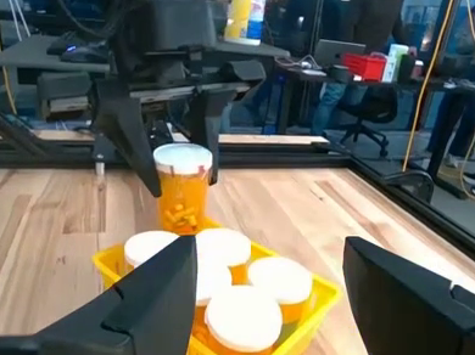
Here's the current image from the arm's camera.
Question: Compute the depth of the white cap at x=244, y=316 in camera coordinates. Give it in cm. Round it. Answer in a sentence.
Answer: The white cap at x=244, y=316 is at a depth of 24 centimetres.

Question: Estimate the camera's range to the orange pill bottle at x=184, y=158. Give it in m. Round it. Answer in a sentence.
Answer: Looking through the camera, the orange pill bottle at x=184, y=158 is about 0.31 metres away.

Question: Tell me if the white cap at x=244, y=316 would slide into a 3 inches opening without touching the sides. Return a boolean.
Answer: true

